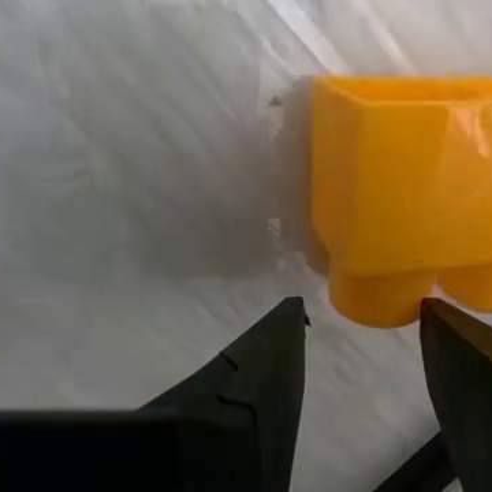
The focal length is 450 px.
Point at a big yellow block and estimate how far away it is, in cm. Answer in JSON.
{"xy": [465, 163], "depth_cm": 9.0}
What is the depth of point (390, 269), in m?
0.10
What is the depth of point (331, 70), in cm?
11.3
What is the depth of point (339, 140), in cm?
9.6
